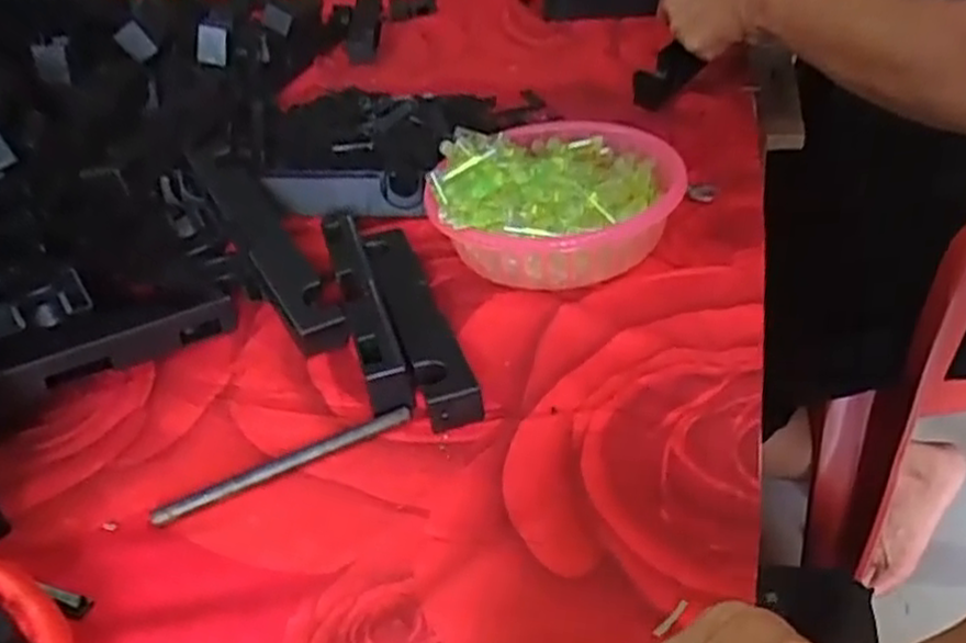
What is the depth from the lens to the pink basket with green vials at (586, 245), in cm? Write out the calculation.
Edge pixels: (424, 201), (682, 201)
Real size across the line of sight ≈ 17.6 cm
Size in pixels = 682 - 424 = 258 px
Focal length ≈ 830 px
Depth = focal length × real size / size in pixels = 830 × 17.6 / 258 = 56.6 cm
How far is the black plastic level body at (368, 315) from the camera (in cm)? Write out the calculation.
Edge pixels: (339, 213), (396, 410)
Real size across the line of sight ≈ 12.8 cm
Size in pixels = √((396 - 339)² + (410 - 213)²) = 205 px
Depth = focal length × real size / size in pixels = 830 × 12.8 / 205 = 51.8 cm
